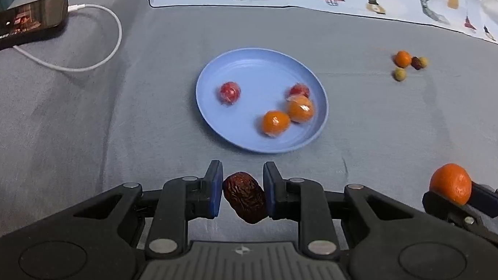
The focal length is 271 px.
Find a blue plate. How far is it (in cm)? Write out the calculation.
Position in the image: (215, 78)
Edge pixels: (200, 75), (324, 127)
Apparent span = sqrt((324 - 200)**2 + (127 - 75)**2) = 134 px
Actual span ~ 19.6 cm
Depth = focal length * actual span / apparent span = 271 * 19.6 / 134 = 39.6 cm
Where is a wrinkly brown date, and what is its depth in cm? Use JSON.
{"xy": [245, 196], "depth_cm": 12.4}
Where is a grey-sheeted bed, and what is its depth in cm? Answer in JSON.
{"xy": [107, 113], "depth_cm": 33.0}
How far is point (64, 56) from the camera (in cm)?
24.4
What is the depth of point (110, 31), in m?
0.322
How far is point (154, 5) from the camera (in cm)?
54.3
